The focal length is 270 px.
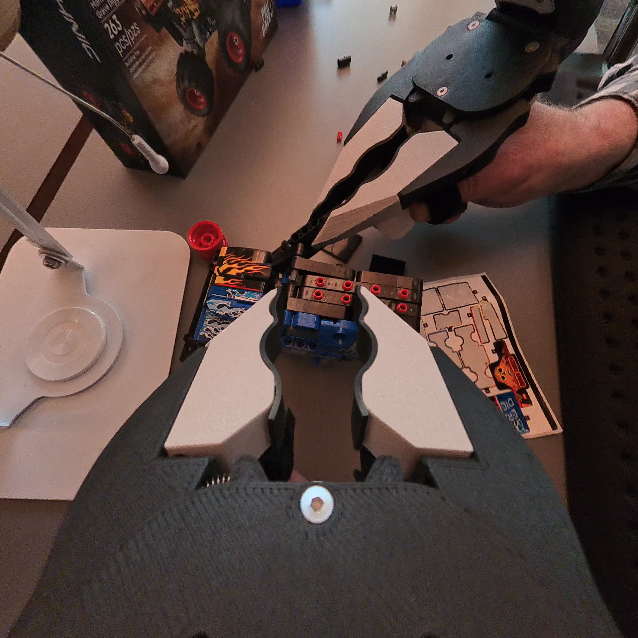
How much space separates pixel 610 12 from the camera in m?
0.392

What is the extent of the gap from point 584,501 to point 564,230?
22.9 cm

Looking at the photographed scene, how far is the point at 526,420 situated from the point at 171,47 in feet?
1.375

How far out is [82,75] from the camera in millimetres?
199

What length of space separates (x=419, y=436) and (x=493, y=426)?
0.020 meters

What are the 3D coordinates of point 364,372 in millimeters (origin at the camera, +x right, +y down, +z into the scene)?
(14, 17, 83)

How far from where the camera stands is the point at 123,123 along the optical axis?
232 mm

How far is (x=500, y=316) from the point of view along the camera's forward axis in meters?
0.241

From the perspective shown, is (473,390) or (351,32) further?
(351,32)

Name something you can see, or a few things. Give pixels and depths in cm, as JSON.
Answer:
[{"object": "red wheel hub", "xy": [206, 239], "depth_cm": 25.1}, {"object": "beam", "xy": [298, 236], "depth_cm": 18.6}, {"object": "partly built truck", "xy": [321, 288], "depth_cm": 15.6}, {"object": "sticker sheet", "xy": [483, 345], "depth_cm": 23.5}]

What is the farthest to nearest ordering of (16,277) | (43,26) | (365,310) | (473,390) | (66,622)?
(16,277), (43,26), (365,310), (473,390), (66,622)

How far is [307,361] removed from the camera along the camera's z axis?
228 mm

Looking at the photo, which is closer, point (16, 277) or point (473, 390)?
point (473, 390)

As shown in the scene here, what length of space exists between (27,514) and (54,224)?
250 mm

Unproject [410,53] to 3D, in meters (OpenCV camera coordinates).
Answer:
(0.117, -0.342, 0.344)

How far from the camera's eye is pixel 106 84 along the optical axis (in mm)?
201

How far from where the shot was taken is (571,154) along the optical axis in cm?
18.0

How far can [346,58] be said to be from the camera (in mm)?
327
